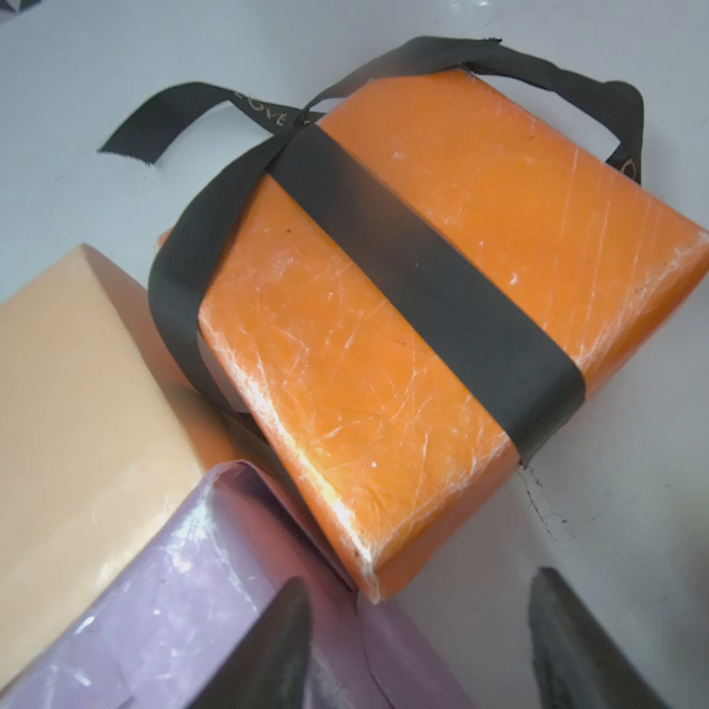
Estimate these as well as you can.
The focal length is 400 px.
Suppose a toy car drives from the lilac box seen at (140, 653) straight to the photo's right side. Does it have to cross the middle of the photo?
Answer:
Yes
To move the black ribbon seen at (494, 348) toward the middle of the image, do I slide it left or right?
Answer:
Left
